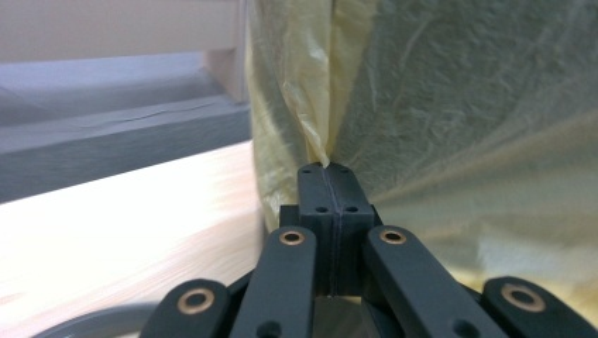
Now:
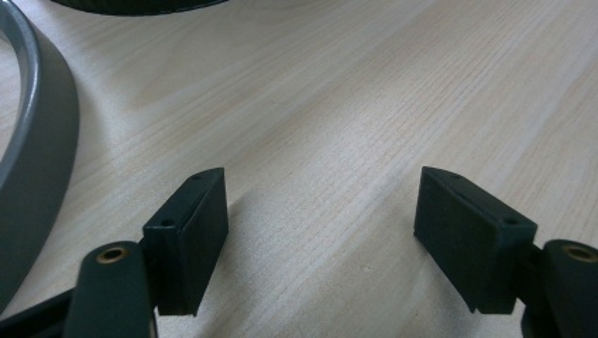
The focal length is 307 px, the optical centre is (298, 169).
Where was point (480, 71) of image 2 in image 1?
out of view
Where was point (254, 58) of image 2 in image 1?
out of view
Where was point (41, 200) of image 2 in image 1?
out of view
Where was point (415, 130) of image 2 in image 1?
out of view
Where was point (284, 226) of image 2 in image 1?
out of view
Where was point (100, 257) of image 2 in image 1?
on the gripper
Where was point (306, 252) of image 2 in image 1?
out of view
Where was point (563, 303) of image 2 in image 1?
on the gripper
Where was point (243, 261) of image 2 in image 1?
out of view
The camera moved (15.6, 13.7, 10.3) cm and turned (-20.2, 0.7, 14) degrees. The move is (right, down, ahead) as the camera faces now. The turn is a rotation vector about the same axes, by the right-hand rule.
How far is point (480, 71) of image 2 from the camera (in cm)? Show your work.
Match in image 1: out of view, so can't triangulate
Estimated depth ~ 15.0 cm
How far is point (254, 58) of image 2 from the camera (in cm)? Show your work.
Match in image 1: out of view, so can't triangulate
Estimated depth ~ 15.1 cm
